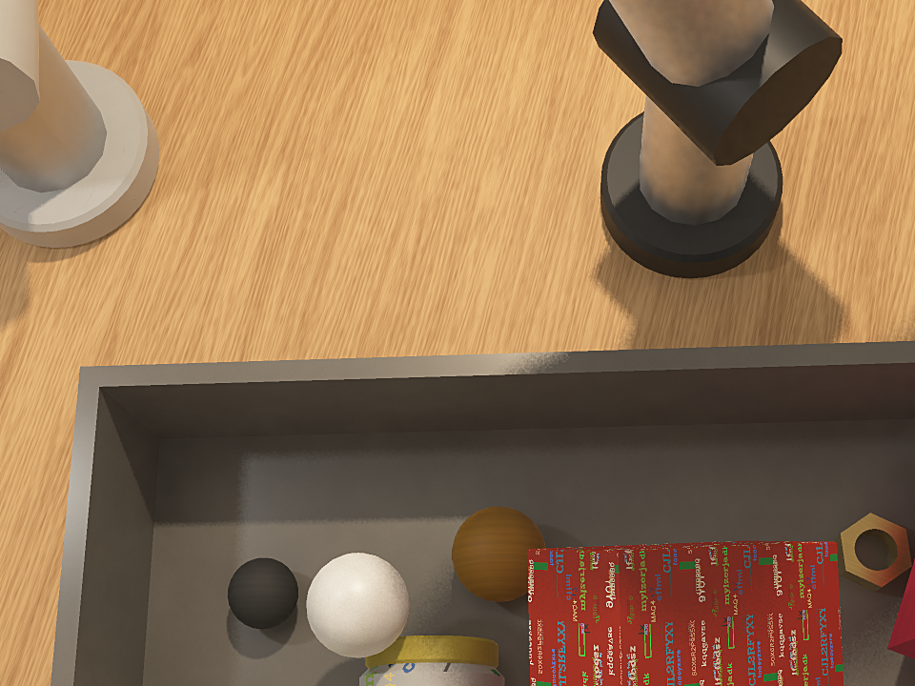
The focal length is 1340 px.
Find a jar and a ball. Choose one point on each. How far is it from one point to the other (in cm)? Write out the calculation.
Jar: at (435, 662), depth ≈ 73.7 cm
Ball: at (262, 593), depth ≈ 79.4 cm
Gap across the image ≈ 10.7 cm
Depth gap = 79.4 - 73.7 = 5.7 cm
Total distance = sqrt(gap across the image^2 + depth gap^2) = sqrt(10.7^2 + 5.7^2) = 12.1 cm
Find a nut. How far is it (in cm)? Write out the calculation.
Location: (885, 534)
Edge pixels: (853, 524), (892, 579)
Apparent size = sqrt((892 - 853)^2 + (579 - 524)^2) = 67 px
Real size ≈ 3.8 cm
Depth = focal length * real size / apparent size = 1340 * 3.8 / 67 = 76.0 cm
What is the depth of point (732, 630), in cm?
62.1
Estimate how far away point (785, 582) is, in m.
0.65
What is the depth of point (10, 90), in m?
0.75
